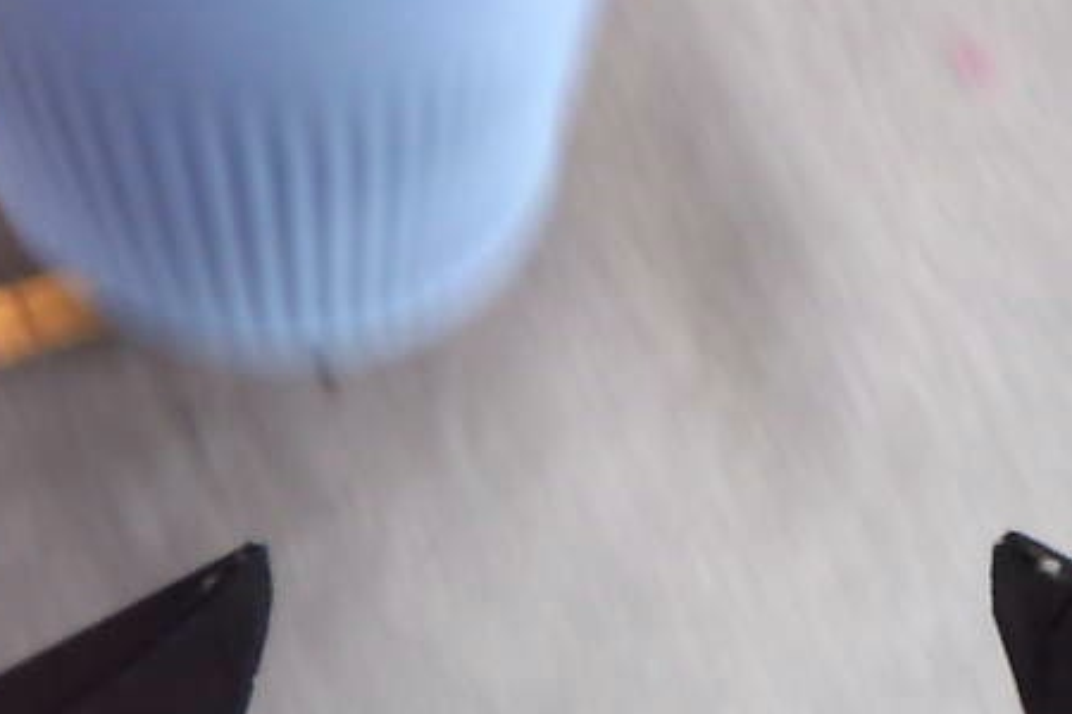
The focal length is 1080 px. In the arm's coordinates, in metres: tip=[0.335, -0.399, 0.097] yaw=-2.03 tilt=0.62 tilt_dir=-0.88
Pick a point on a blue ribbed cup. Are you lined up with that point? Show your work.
Blue ribbed cup: at (263, 32)
Going straight down, the gripper lands at: (513, 576)
Error right in the image ~ -0.044 m
Error up in the image ~ 0.048 m
Image right, in the arm's axes = (cos(yaw), sin(yaw)) = (cos(-2.03), sin(-2.03)) = (-0.443, -0.896)
Image up, in the arm's axes = (-sin(yaw), cos(yaw)) = (0.896, -0.443)
Move = error right * image right + error up * image up = -0.044 * (-0.443, -0.896) + 0.048 * (0.896, -0.443) = (0.062, 0.018) m
Target = tip + move = (0.335, -0.399) + (0.062, 0.018) = (0.397, -0.381) m
Distance to move = sqrt(0.062**2 + 0.018**2) = 0.065 m
Lined up (within 0.02 m)? 0.065 >= 0.02, so no
